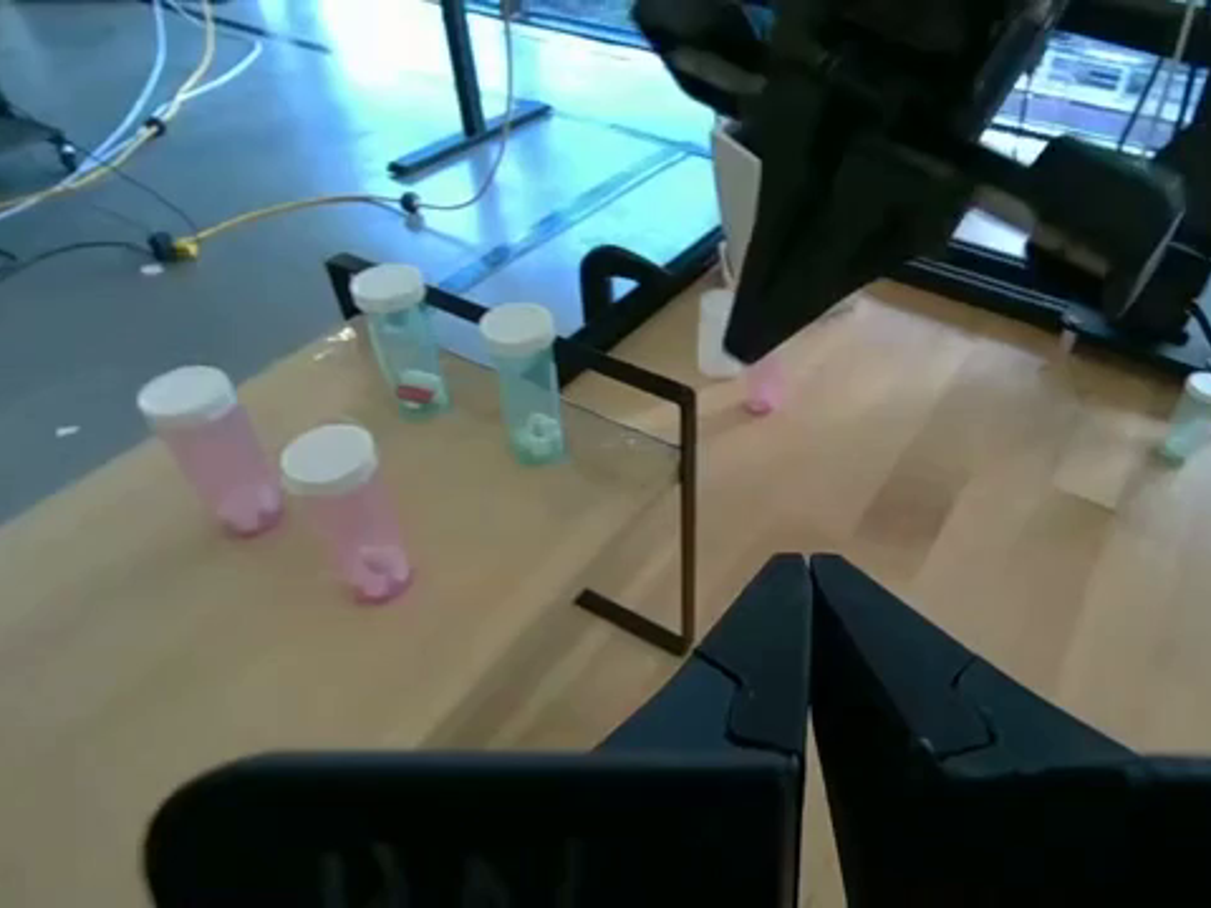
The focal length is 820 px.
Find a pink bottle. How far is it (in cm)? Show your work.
Location: (193, 407)
Opposite edges: (173, 371), (255, 534)
Size in pixels = sqrt((255 - 173)^2 + (534 - 371)^2) = 182 px
Physical size: about 6.5 cm
Depth = focal length * physical size / size in pixels = 820 * 6.5 / 182 = 29.3 cm
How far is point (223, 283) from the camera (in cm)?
225.9
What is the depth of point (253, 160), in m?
2.83
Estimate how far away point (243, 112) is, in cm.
310.4
